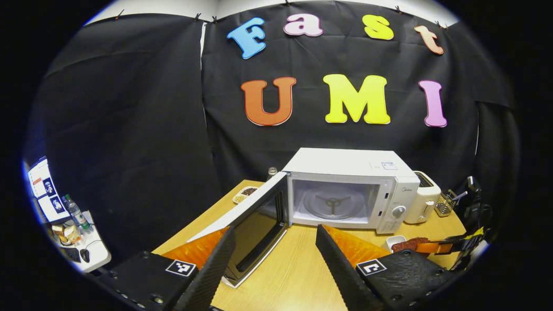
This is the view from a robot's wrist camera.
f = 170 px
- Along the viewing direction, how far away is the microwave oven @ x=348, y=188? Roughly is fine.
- roughly 63 cm
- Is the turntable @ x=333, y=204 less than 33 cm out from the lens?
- no
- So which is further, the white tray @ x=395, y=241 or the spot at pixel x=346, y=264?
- the white tray @ x=395, y=241
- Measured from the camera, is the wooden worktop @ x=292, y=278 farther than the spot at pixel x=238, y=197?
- no
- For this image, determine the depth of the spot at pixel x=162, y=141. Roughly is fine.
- roughly 73 cm
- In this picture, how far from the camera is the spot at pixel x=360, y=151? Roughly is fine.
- roughly 58 cm
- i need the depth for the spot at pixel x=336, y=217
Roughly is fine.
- roughly 49 cm
